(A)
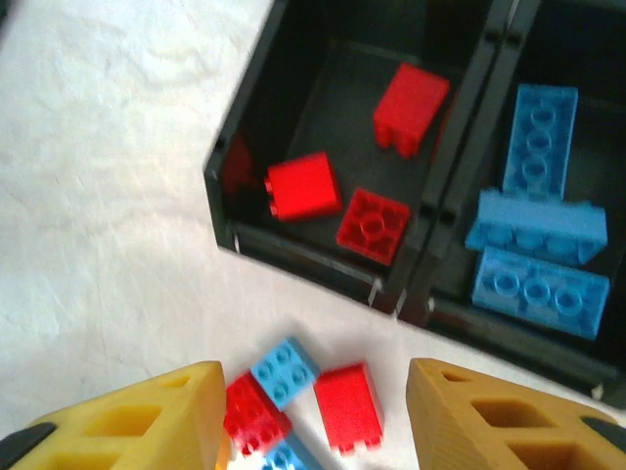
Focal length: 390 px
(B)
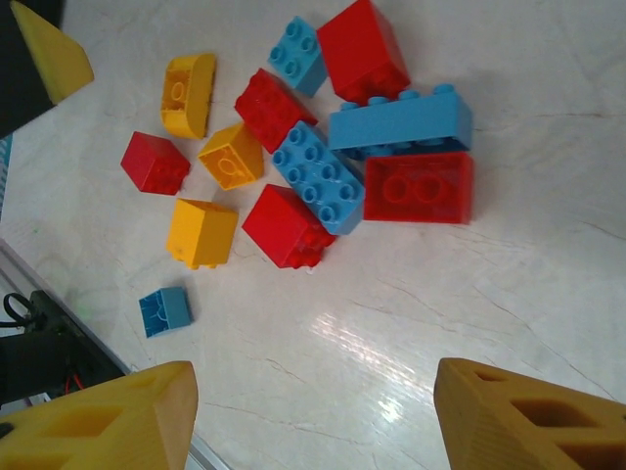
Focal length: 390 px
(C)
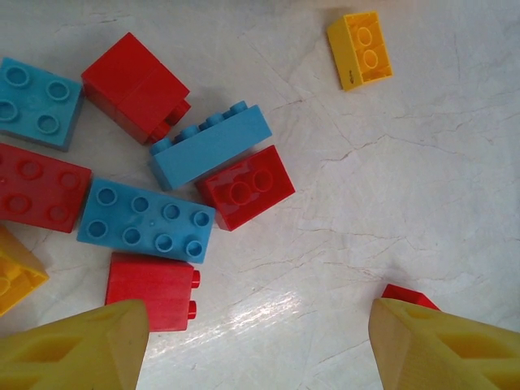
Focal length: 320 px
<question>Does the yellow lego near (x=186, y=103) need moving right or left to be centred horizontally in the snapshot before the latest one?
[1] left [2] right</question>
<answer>2</answer>
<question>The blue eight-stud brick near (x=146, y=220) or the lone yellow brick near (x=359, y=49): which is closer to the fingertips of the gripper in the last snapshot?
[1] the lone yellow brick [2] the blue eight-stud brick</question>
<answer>2</answer>
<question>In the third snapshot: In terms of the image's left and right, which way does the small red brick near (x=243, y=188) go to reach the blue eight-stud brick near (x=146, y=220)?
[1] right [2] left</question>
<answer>2</answer>
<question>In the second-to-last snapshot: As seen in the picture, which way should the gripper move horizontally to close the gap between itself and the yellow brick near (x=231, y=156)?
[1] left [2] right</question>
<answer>1</answer>
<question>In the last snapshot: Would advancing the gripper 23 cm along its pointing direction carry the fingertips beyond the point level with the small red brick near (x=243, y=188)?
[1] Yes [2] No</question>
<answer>1</answer>
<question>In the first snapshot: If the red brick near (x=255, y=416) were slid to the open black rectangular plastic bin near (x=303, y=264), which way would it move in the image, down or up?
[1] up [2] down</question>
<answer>1</answer>
